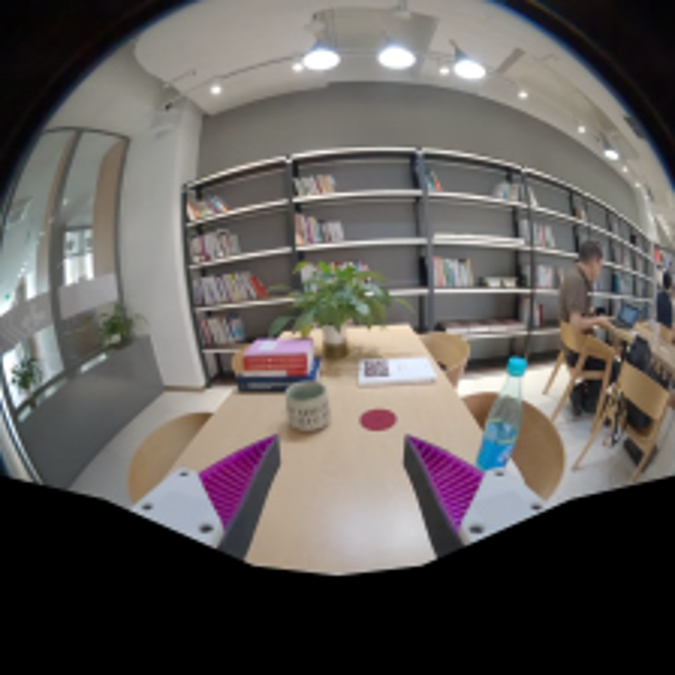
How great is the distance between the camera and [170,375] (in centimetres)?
239.4

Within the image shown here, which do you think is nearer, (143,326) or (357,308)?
(357,308)

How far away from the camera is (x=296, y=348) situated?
800mm

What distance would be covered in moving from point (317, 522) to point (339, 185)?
243.0 centimetres

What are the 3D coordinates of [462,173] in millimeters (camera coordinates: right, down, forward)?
(1191, -1570, 1954)

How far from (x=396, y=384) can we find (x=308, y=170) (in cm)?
217.8

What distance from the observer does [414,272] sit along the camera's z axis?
2308 millimetres

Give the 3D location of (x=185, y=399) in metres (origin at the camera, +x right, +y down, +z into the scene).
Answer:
(-1.546, 0.631, 2.283)

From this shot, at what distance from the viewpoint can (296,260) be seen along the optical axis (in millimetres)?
2102

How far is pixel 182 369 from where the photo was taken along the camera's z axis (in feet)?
7.734

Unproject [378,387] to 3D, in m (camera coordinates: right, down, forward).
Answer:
(0.117, 0.150, 0.767)

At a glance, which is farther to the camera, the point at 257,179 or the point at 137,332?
the point at 137,332

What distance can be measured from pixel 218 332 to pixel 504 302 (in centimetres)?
294.1

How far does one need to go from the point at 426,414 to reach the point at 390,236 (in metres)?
1.964

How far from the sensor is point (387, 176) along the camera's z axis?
204.9 cm

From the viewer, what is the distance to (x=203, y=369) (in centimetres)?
243.9

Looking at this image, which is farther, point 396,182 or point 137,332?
point 137,332

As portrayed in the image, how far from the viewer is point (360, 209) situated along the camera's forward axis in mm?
2168

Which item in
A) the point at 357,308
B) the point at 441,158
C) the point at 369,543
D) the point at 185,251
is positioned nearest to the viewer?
the point at 369,543

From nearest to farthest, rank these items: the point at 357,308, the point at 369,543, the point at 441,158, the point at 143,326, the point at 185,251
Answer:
1. the point at 369,543
2. the point at 357,308
3. the point at 441,158
4. the point at 185,251
5. the point at 143,326

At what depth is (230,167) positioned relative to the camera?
2083 mm

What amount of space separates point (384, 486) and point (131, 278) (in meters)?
2.979

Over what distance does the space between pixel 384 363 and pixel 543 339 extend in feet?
9.024
